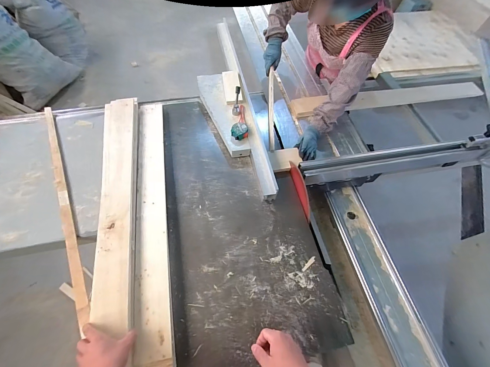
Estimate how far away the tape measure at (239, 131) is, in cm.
89.9
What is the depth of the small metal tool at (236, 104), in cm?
95.0
